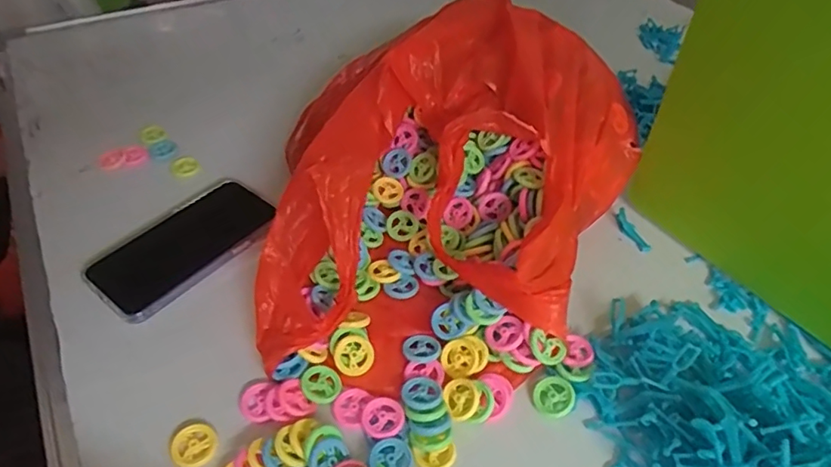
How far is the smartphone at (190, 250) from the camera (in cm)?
49.4
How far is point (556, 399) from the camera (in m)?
0.40
